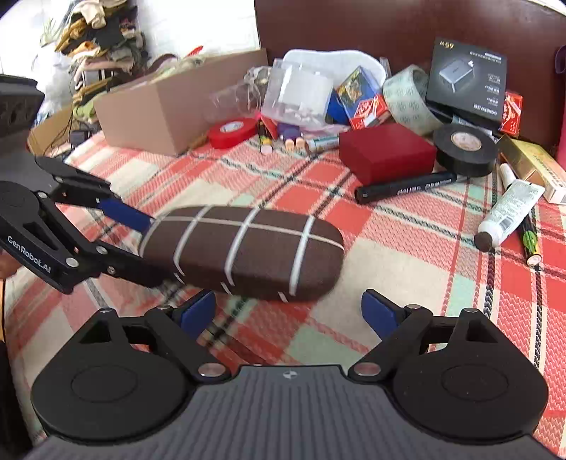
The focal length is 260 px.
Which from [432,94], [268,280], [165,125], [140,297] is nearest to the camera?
[268,280]

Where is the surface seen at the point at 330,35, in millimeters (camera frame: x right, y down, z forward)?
(65, -318, 348)

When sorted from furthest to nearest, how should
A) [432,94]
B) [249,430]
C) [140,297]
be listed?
[432,94] → [140,297] → [249,430]

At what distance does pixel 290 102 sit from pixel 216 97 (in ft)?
0.36

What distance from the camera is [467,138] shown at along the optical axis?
23.0 centimetres

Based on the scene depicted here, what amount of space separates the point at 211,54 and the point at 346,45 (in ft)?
1.19

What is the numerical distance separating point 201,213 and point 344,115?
0.26 meters

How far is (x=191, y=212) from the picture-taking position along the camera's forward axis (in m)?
0.18

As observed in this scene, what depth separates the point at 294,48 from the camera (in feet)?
1.32

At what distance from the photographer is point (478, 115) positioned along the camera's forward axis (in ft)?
0.75

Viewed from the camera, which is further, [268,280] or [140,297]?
[140,297]

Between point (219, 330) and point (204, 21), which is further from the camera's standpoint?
point (204, 21)

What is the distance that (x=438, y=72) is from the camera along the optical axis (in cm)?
24.4

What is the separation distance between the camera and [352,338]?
143 millimetres

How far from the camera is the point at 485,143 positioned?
219 millimetres

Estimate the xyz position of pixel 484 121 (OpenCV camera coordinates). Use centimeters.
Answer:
(23.4, -13.0, 23.8)

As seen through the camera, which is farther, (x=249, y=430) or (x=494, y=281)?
(x=494, y=281)

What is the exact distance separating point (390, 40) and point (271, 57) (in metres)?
0.24

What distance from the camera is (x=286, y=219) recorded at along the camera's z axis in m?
0.16

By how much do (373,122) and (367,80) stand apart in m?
0.06

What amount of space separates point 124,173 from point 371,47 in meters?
0.44

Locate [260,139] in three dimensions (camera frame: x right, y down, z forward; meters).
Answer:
(-0.040, -0.115, 0.325)

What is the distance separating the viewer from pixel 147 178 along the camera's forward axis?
1.071ft
